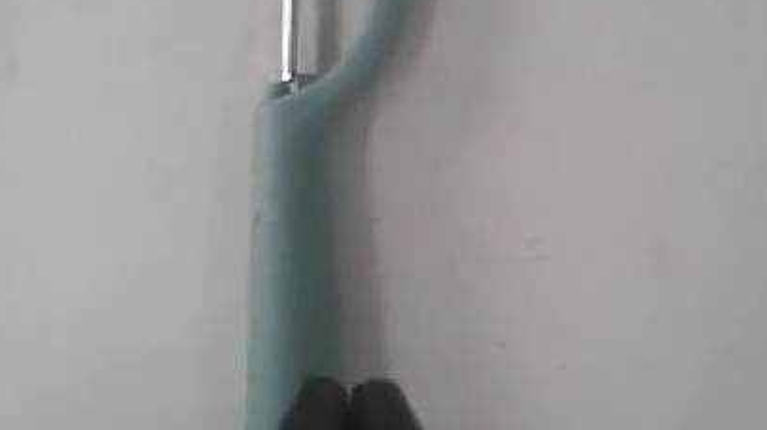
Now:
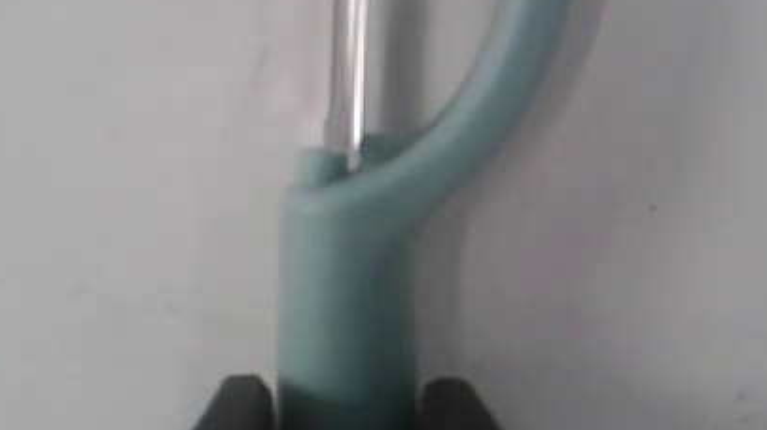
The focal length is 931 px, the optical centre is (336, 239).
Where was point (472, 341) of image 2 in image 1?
[370, 203]
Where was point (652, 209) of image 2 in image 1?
[471, 126]
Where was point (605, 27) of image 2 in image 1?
[441, 23]
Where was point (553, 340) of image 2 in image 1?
[416, 203]
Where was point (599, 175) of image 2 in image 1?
[440, 106]
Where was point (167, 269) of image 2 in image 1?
[205, 157]
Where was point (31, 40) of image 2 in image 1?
[142, 31]
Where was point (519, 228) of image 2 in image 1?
[396, 136]
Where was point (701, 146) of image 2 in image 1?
[497, 90]
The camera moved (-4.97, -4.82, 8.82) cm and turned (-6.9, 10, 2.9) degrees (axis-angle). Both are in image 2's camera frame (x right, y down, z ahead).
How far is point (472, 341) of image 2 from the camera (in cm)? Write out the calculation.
Match in image 1: (370, 203)
Lens distortion: small
With the camera's turn undone = (370, 203) rotated by (6.9, -10, -2.9) degrees = (201, 91)
Parallax in x = 201 − 472 = -271 px
Pixels from centre = 201 − 336 = -135 px
Depth = (focal length × move right − pixels from centre × move ahead) ÷ parallax = (931 × (-4.97) − (-135) × 8.82) ÷ (-271) = (-4627.07 − (-1190.7)) ÷ (-271) = -3436.37 ÷ (-271) = 12.7 cm
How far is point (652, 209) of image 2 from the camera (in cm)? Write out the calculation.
Match in image 1: (471, 126)
Lens distortion: small
With the camera's turn undone = (471, 126) rotated by (6.9, -10, -2.9) degrees = (300, 9)
Parallax in x = 300 − 652 = -352 px
Pixels from centre = 300 − 336 = -36 px
Depth = (focal length × move right − pixels from centre × move ahead) ÷ parallax = (931 × (-4.97) − (-36) × 8.82) ÷ (-352) = (-4627.07 − (-317.52)) ÷ (-352) = -4309.55 ÷ (-352) = 12.2 cm
